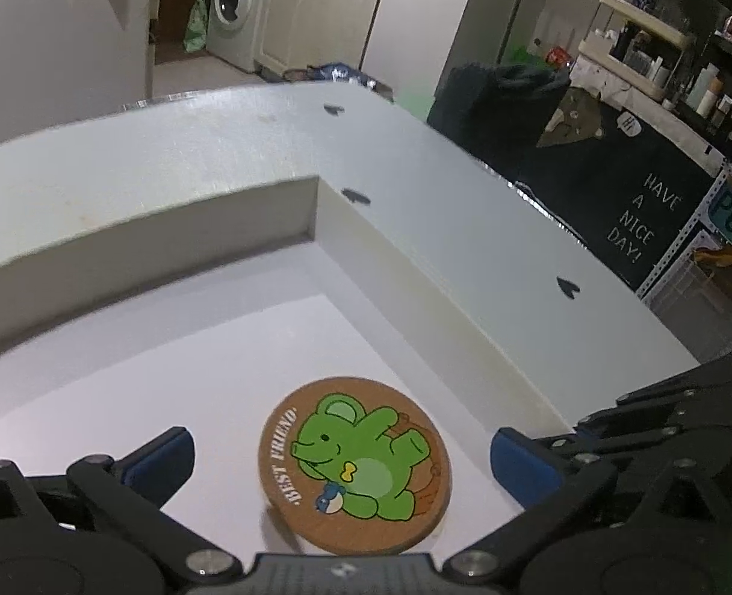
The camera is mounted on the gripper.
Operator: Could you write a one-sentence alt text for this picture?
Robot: A gripper hovers around a round brown disc with a green cartoon animal on it, inside a shallow white box.
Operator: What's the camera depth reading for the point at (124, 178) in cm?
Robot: about 33.4 centimetres
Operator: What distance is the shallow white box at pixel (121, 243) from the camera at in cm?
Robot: about 23.3 centimetres
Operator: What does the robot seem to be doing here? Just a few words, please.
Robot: Picking up a round coaster
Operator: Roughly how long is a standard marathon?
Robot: A standard marathon is about 42.2 kilometres, or 26.2 miles, long.
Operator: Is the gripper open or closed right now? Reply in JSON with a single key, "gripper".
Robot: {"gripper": "open"}
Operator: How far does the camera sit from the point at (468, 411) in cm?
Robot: about 26.1 centimetres
